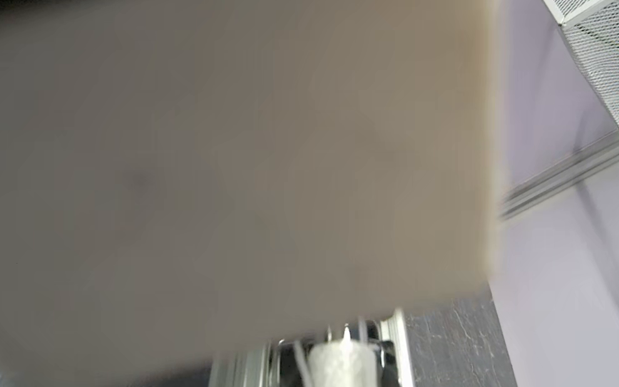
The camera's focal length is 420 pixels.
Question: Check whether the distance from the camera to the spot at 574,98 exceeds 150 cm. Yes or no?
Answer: no

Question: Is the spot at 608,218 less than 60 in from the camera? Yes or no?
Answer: yes

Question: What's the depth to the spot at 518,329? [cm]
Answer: 65.6 cm

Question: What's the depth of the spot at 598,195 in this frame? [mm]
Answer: 664 mm

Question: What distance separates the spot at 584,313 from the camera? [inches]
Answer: 23.6 in

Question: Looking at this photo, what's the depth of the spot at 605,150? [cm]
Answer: 67.9 cm

